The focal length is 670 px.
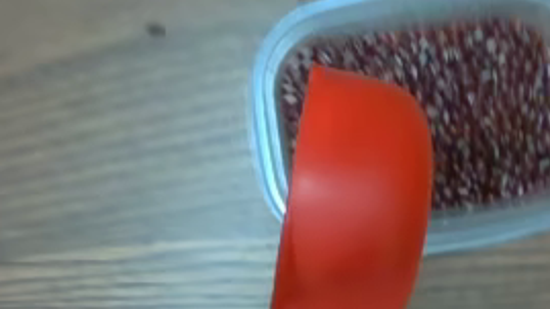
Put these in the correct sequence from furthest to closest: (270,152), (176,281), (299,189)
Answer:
(176,281), (270,152), (299,189)

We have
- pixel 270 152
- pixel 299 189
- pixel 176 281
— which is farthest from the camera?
pixel 176 281

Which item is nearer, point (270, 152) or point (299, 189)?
point (299, 189)

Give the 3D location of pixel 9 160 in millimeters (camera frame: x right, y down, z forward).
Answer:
(-151, 4, 379)

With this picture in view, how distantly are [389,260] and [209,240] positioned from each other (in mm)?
249

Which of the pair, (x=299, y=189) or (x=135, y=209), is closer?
(x=299, y=189)

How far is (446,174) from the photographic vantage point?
32.9 centimetres

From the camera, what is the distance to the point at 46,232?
37.6 centimetres

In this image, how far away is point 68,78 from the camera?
37.9 centimetres

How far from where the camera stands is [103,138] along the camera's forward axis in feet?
1.234

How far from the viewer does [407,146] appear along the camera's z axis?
13.3 centimetres

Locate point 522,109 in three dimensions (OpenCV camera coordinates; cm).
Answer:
(12.2, -2.2, 32.3)

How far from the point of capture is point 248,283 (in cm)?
36.6

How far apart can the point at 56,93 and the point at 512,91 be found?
24.7cm

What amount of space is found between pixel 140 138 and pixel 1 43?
98 millimetres

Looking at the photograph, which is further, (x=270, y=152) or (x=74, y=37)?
(x=74, y=37)

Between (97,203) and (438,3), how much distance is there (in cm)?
21.2

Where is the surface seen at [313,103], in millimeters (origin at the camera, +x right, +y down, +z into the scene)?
(8, -10, 135)

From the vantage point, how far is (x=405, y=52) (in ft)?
1.085

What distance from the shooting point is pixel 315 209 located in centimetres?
12.6

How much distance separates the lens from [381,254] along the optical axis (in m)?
0.127

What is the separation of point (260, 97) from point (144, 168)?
10.7 cm

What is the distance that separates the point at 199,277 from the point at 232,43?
13.1 centimetres
